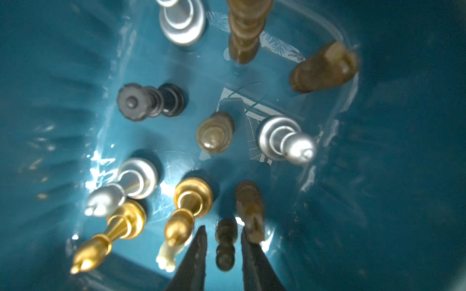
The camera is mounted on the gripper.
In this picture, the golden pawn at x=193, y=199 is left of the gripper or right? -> left
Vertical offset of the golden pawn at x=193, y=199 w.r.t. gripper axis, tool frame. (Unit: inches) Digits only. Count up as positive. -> +0.7
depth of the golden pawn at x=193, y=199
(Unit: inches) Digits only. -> 3.7
